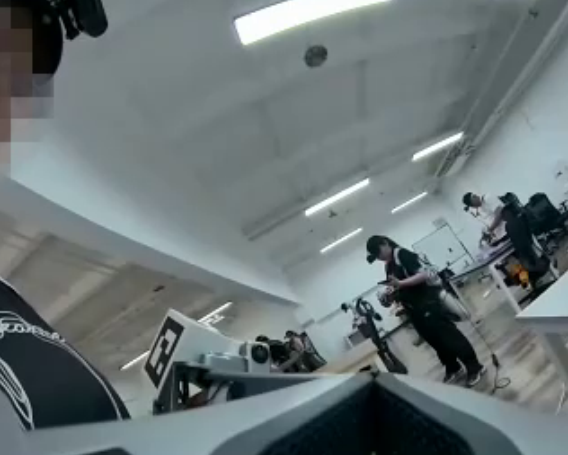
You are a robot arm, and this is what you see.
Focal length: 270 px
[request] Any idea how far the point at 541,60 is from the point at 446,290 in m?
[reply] 4.48
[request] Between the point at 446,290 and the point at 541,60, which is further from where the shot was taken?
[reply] point at 541,60
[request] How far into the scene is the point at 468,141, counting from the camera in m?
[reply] 5.06
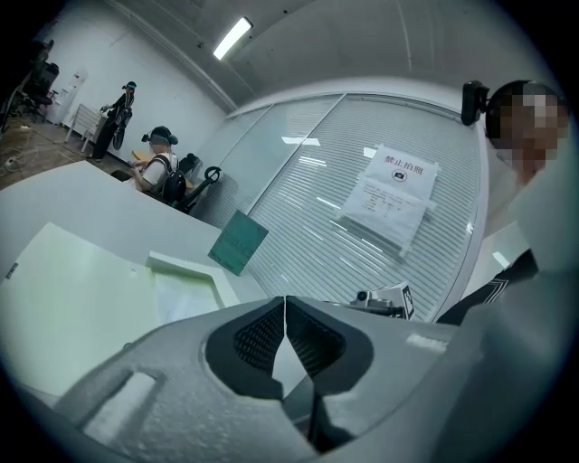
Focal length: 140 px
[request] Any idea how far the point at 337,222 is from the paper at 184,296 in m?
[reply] 0.64
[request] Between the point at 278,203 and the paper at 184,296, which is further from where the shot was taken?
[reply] point at 278,203
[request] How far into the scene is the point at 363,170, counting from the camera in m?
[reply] 0.62
